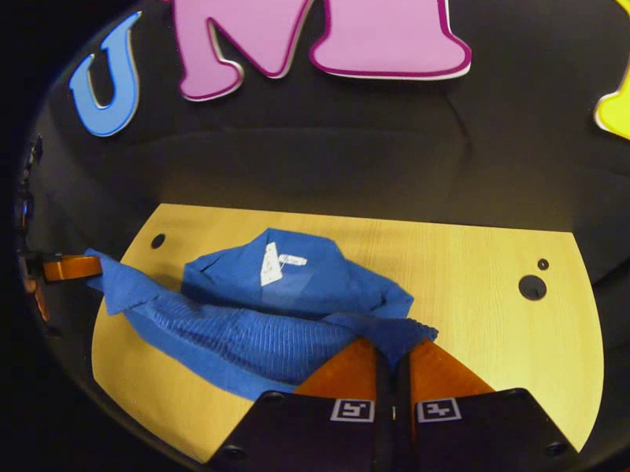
**Question:** Is it the black cloth wall at (377, 151) or the point at (274, 296) that's closer to the camera? Answer in JSON.
**Answer:** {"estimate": "black cloth wall at (377, 151)"}

**Question:** Is it the point at (404, 411) or the point at (369, 237) that's closer to the camera? Answer in JSON.
**Answer:** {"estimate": "point at (404, 411)"}

**Question:** Is it the point at (423, 127) or the point at (391, 330) that's closer to the camera? Answer in JSON.
**Answer:** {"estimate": "point at (391, 330)"}

**Question:** What depth would a depth sensor at the camera report for the point at (468, 362) in mm? Answer in JSON.
**Answer:** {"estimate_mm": 262}

**Question:** From this vantage point, how far off is the point at (557, 369) in mm? Answer in JSON.
**Answer:** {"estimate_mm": 187}

